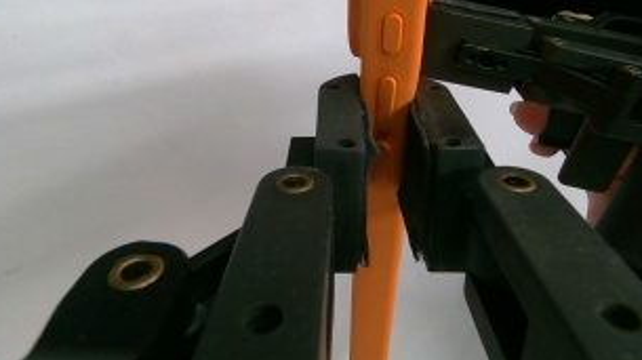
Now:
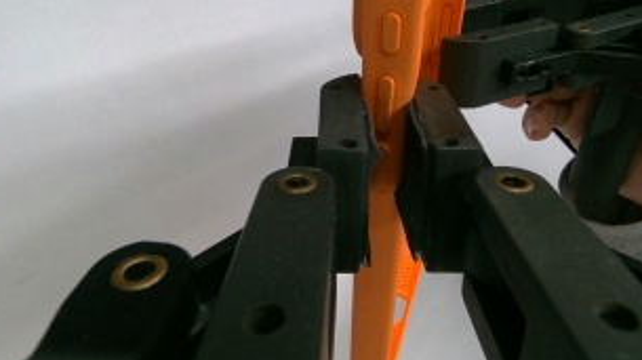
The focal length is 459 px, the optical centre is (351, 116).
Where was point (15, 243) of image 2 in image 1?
[8, 229]
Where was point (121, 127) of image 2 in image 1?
[132, 114]
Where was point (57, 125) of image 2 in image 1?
[66, 105]
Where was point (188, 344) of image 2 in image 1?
on the gripper
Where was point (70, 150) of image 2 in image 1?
[76, 134]
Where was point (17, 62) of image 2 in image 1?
[32, 33]
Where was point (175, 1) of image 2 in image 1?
out of view
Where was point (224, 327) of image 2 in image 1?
on the gripper
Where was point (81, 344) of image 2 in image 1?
on the gripper
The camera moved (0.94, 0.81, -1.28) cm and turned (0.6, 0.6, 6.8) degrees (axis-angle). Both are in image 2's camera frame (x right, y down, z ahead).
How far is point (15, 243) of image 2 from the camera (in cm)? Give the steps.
In image 1: (8, 229)
Lens distortion: small
Corrected for the turn = (8, 229) rotated by (-0.6, -0.6, -6.8) degrees = (16, 276)
Disparity in y = 276 - 243 = 33 px
Pixels from centre = 276 - 116 = 160 px
Depth = (focal length * move down - pixels from centre * move ahead) / disparity = (459 * 0.81 - 160 * (-1.28)) / 33 = (371.79 - (-204.8)) / 33 = 576.59 / 33 = 17.5 cm
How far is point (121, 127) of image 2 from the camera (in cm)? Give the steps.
In image 1: (132, 114)
Lens distortion: small
Corrected for the turn = (132, 114) rotated by (-0.6, -0.6, -6.8) degrees = (128, 145)
Disparity in y = 145 - 127 = 18 px
Pixels from centre = 145 - 116 = 29 px
Depth = (focal length * move down - pixels from centre * move ahead) / disparity = (459 * 0.81 - 29 * (-1.28)) / 18 = (371.79 - (-37.12)) / 18 = 408.91 / 18 = 22.7 cm
